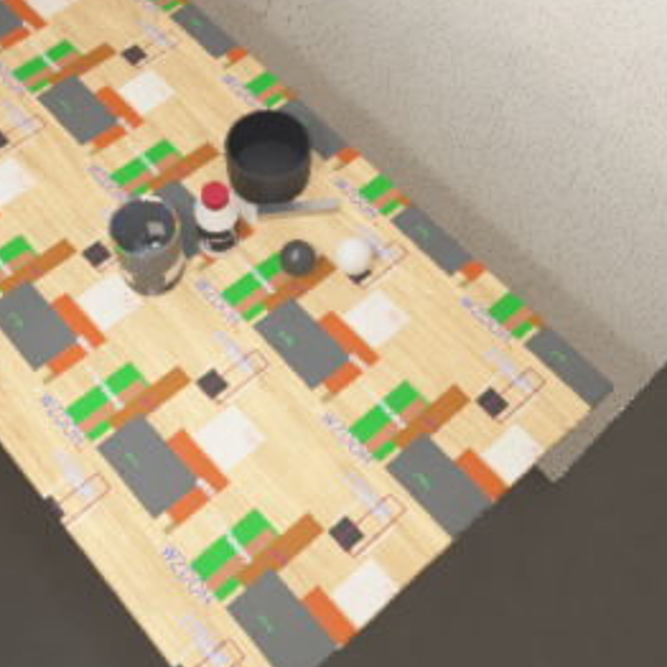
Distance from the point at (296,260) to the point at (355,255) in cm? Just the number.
6.5

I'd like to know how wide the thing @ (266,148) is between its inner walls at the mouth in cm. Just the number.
9.3

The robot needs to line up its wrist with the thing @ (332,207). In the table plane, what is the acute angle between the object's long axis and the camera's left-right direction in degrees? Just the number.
8

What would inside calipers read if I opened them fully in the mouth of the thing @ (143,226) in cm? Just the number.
6.8

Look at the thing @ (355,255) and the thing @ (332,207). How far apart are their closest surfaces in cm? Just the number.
5.0

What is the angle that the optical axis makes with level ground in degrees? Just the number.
65

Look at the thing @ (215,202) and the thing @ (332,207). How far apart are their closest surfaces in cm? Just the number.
2.7

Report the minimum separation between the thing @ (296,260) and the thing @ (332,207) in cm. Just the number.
4.6

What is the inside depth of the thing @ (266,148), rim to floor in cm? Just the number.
5.6

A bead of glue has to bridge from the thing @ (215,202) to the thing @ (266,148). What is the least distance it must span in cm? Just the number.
3.6

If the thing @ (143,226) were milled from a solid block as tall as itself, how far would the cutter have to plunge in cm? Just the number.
8.9

